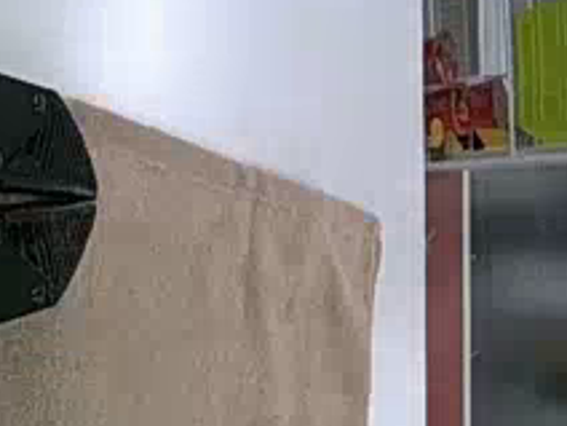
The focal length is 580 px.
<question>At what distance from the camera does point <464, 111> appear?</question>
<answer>It's 149.2 centimeters away.</answer>
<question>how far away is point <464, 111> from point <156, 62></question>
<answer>It comes to 134.5 centimeters.</answer>
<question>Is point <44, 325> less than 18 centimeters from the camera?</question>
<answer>nope</answer>
